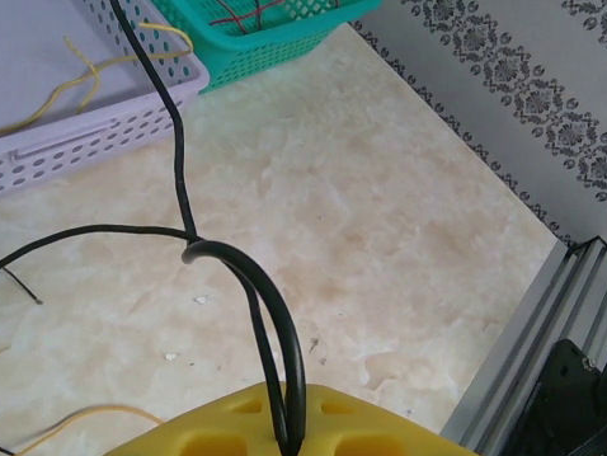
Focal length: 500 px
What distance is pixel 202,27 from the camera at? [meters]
0.395 meters
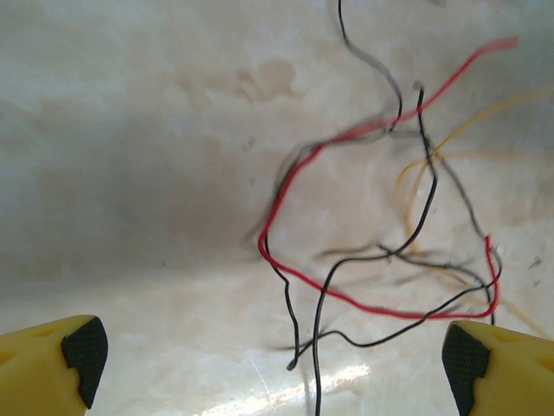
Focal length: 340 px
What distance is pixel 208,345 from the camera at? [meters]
0.181 meters
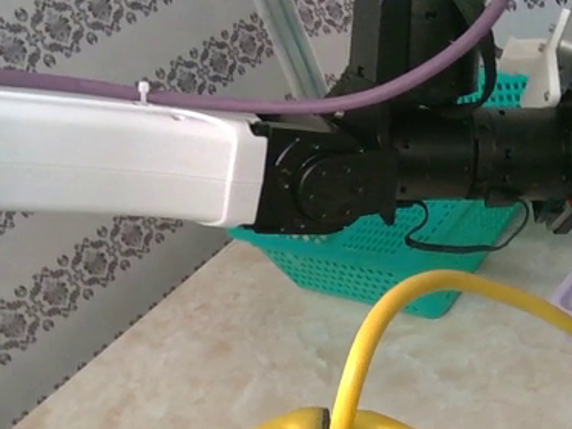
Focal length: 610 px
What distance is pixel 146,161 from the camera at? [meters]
0.285 meters
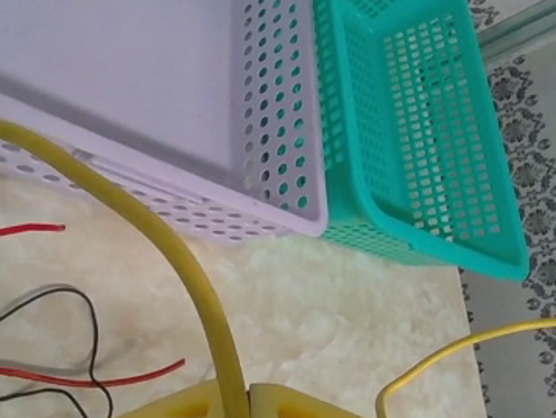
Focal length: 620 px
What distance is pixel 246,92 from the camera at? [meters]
0.467 meters
